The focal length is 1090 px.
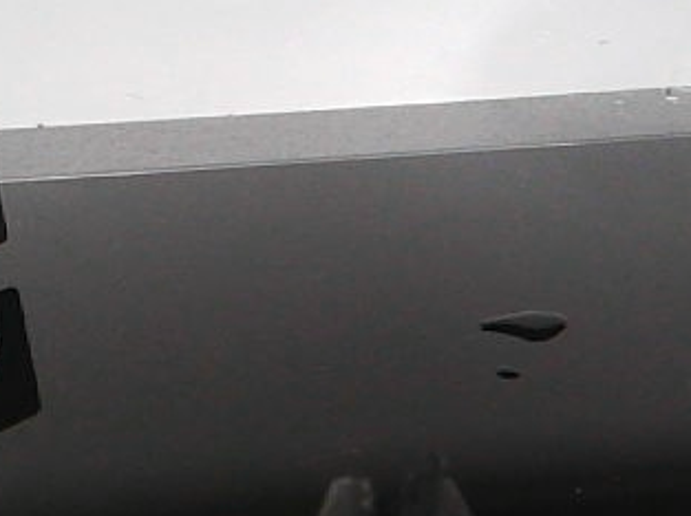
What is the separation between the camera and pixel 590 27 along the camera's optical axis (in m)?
0.547

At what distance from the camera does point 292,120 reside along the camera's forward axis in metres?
0.541

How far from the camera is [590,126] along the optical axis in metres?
0.508

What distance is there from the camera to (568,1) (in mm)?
541

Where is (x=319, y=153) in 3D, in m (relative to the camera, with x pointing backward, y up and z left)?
(-0.492, 0.047, 0.012)

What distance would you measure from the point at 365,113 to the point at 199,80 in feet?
0.277

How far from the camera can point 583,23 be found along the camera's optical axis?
54.6 centimetres

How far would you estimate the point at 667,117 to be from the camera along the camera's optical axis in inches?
20.14

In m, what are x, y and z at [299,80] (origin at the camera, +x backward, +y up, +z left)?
(-0.550, 0.090, 0.023)

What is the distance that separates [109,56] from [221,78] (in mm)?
55

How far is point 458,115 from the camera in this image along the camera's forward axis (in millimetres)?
534

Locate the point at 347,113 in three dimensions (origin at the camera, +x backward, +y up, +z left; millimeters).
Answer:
(-548, 73, -1)

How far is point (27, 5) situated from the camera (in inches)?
20.70

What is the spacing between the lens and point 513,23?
54.4cm
